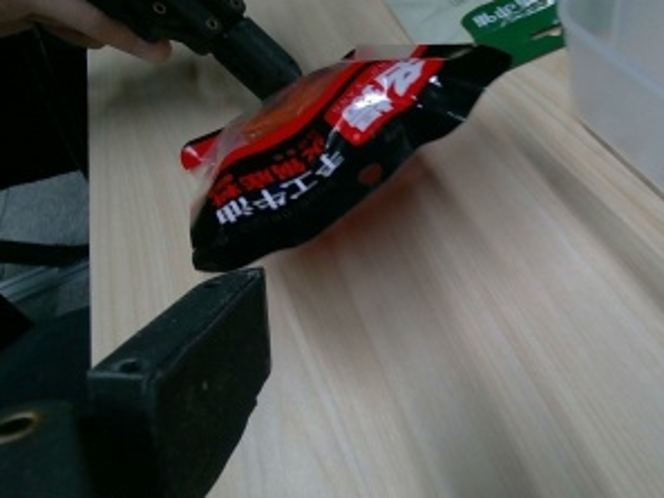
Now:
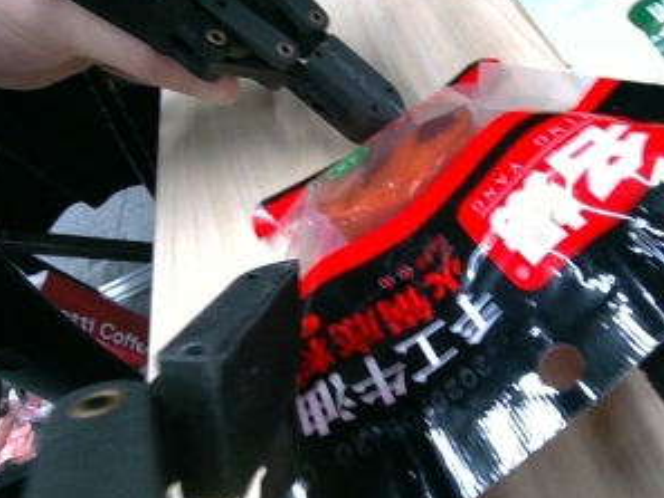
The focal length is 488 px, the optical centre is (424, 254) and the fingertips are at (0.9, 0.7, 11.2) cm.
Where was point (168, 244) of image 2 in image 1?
[102, 181]
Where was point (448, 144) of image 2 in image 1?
[324, 82]
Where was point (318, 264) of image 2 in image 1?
[232, 152]
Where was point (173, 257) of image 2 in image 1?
[107, 187]
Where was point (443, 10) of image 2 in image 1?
[336, 12]
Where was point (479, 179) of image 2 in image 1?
[339, 96]
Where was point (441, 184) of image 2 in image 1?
[317, 103]
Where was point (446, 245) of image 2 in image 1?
[316, 133]
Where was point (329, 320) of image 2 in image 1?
[239, 175]
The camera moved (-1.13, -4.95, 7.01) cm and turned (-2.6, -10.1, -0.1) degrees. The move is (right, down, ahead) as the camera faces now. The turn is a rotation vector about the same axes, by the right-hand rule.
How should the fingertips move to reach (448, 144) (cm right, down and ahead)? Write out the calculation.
Same point in image 1: (324, 82)
Lens distortion: small
Corrected for the turn = (324, 82) rotated by (2.6, 10.1, 0.1) degrees = (411, 60)
Shift in y = 60 − 144 = -84 px
Pixels from centre = 60 − 254 = -194 px
Depth = (focal length × move down − pixels from centre × move ahead) ÷ shift = (488 × (-4.95) − (-194) × 7.01) ÷ (-84) = (-2415.6 − (-1359.94)) ÷ (-84) = -1055.66 ÷ (-84) = 12.6 cm
Right of the camera = (x − centre x) × depth ÷ focal length = (448 − 424) × 12.6 ÷ 488 = 0.6 cm
Down from the camera = (y − centre y) × depth ÷ focal length = (144 − 254) × 12.6 ÷ 488 = -2.8 cm
From the fingertips = (right, down, depth) − fingertips = (0.6, -2.8, 12.6) − (0.9, 0.7, 11.2) = (-0.3, -3.5, 1.4) cm
Between the fingers? no
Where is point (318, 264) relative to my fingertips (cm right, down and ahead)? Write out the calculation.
Same point in image 1: (232, 152)
Lens distortion: small
Corrected for the turn = (232, 152) rotated by (2.6, 10.1, 0.1) degrees = (325, 134)
Shift in y = 134 − 264 = -130 px
Pixels from centre = 134 − 254 = -120 px
Depth = (focal length × move down − pixels from centre × move ahead) ÷ shift = (488 × (-4.95) − (-120) × 7.01) ÷ (-130) = (-2415.6 − (-841.2)) ÷ (-130) = -1574.4 ÷ (-130) = 12.1 cm
Right of the camera = (x − centre x) × depth ÷ focal length = (318 − 424) × 12.1 ÷ 488 = -2.6 cm
Down from the camera = (y − centre y) × depth ÷ focal length = (264 − 254) × 12.1 ÷ 488 = 0.2 cm
From the fingertips = (right, down, depth) − fingertips = (-2.6, 0.2, 12.1) − (0.9, 0.7, 11.2) = (-3.5, -0.5, 0.9) cm
Between the fingers? maybe
